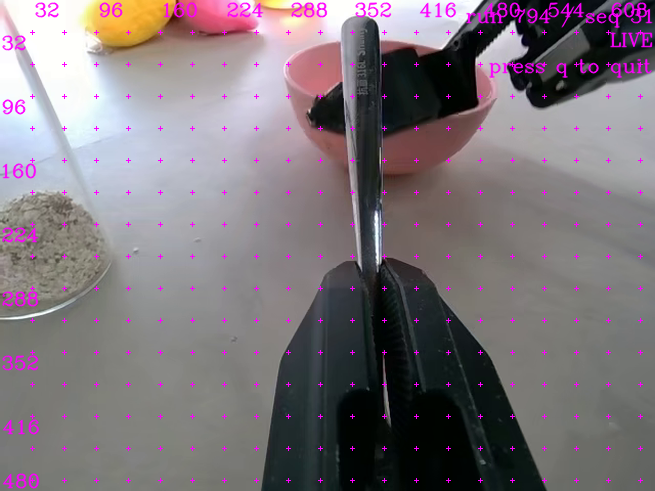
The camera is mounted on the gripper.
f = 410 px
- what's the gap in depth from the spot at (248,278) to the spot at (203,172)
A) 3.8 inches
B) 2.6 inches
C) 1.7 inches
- B)
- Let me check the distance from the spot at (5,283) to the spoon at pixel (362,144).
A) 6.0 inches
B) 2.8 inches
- A)
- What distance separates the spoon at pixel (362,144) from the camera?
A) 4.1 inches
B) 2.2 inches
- A)
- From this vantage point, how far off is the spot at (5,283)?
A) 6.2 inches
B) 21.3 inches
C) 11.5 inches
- A)
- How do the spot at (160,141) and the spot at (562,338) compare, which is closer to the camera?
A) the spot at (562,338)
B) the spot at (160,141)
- A)
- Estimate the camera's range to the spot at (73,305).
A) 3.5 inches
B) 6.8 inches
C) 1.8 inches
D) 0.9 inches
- B)
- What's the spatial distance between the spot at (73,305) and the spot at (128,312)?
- 1.0 inches.
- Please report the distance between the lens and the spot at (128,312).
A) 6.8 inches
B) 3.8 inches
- A)
